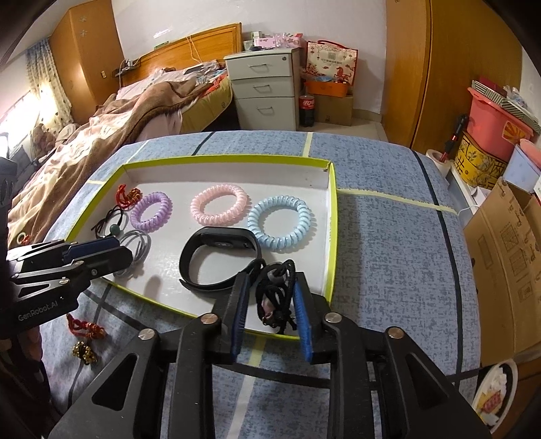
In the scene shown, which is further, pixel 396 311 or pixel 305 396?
pixel 396 311

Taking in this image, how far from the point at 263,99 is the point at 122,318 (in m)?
1.286

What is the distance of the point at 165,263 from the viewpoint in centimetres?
16.3

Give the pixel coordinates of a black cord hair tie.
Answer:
(276, 292)

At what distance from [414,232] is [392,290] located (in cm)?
6.5

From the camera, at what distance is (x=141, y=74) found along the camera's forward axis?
1.345 m

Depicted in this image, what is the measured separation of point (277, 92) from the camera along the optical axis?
3.408ft

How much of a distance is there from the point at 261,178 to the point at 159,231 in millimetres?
116

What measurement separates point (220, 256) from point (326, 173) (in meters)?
0.120

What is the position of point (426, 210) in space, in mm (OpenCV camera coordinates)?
(161, -17, 169)

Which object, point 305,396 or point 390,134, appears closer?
point 305,396

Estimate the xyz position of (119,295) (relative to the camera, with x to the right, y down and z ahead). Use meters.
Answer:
(-0.137, 0.062, 0.147)

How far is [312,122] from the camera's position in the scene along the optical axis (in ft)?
4.271

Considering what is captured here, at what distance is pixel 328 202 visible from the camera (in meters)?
0.183

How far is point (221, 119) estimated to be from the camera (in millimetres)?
1272

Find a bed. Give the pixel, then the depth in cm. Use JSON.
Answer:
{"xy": [112, 125], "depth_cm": 78.2}

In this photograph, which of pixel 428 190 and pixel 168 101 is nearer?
pixel 428 190

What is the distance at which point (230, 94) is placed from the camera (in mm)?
1077

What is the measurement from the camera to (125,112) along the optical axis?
0.918 meters
